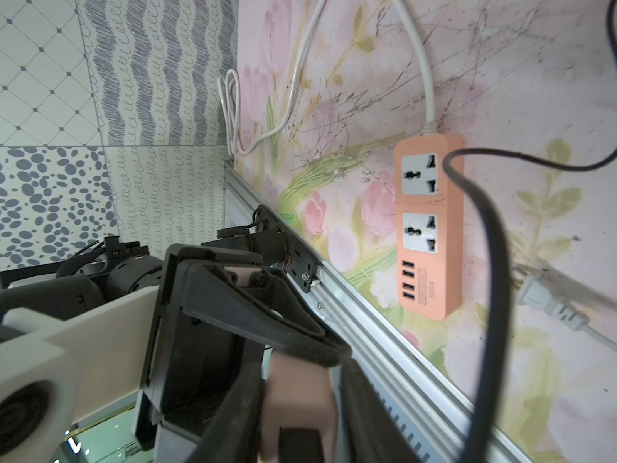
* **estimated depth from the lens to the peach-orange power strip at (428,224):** 24.1 centimeters
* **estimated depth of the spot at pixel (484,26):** 20.7 centimeters
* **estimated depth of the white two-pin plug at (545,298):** 19.5 centimeters
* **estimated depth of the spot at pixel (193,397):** 14.0 centimeters
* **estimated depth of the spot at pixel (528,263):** 21.4 centimeters
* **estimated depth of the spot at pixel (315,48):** 35.1 centimeters
